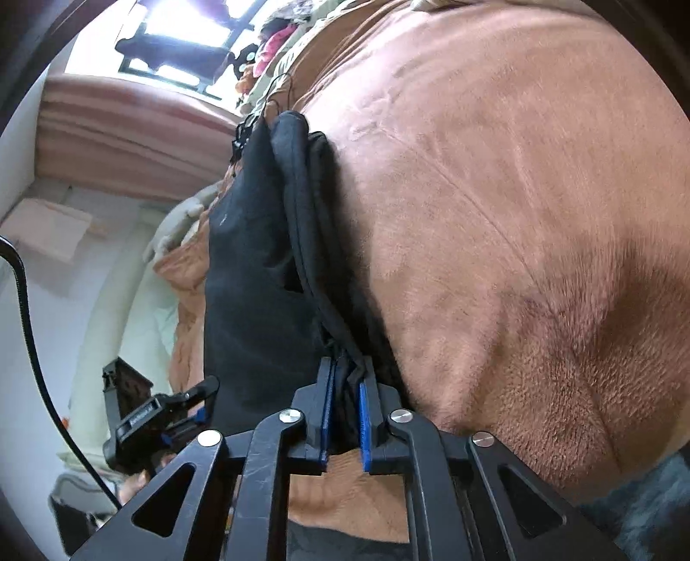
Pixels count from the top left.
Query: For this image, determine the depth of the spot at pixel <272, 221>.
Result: approx. 0.164 m
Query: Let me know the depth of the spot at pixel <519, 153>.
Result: approx. 0.085 m
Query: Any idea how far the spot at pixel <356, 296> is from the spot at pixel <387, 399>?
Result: approx. 0.065 m
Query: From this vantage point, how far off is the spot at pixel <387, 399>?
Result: approx. 0.088 m
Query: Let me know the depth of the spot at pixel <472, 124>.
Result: approx. 0.110 m
